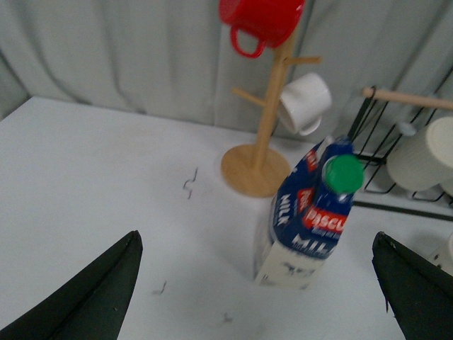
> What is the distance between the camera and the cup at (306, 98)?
40.2 cm
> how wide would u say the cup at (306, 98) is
8.8 cm
